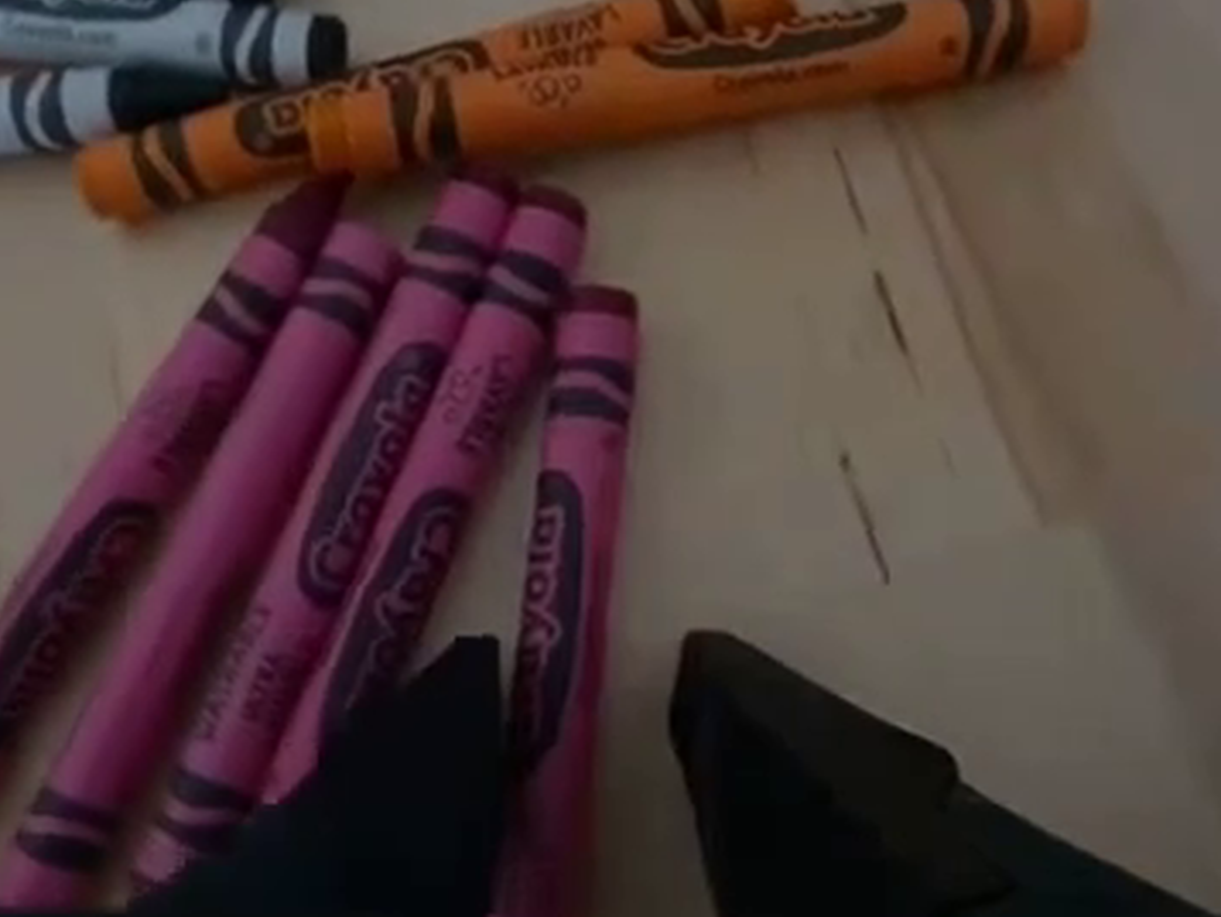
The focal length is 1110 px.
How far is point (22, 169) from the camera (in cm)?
13.2
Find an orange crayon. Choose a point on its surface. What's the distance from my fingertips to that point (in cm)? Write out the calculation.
Where the fingertips would meet: at (620, 693), depth ≈ 11.0 cm
Orange crayon: at (962, 39), depth ≈ 11.6 cm
Forward = object depth - fingertip depth = 11.6 - 11.0 = 0.6 cm
Right of the fingertips ≈ 3.7 cm
Down from the fingertips ≈ -6.7 cm
Straight-line distance = sqrt(forward^2 + right^2 + down^2) = sqrt(0.6^2 + 3.7^2 + (-6.7)^2) = 7.7 cm
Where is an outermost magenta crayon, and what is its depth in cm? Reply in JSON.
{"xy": [87, 559], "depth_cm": 11.3}
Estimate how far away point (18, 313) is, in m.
0.128
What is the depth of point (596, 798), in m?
0.108
